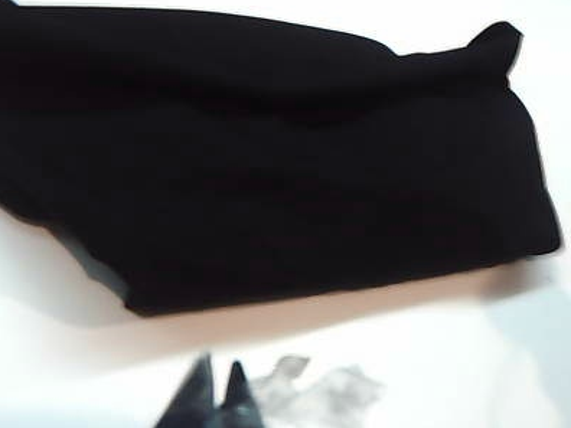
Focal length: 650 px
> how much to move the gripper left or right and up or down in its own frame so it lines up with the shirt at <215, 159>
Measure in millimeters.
It's 31 millimeters left and 114 millimeters down.
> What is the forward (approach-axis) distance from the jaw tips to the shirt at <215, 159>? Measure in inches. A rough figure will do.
About 10 inches.
